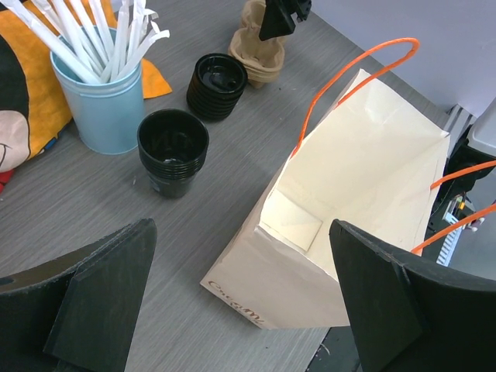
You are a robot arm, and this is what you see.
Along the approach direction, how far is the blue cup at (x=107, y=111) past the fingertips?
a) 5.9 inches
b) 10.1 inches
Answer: b)
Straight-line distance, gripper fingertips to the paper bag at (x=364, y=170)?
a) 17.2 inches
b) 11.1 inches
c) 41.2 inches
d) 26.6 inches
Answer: b)
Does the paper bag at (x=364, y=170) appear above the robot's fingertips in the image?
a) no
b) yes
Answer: b)
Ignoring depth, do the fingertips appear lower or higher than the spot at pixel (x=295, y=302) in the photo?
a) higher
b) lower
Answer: a)
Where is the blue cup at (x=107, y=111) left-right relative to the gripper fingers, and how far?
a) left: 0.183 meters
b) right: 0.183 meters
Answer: a)
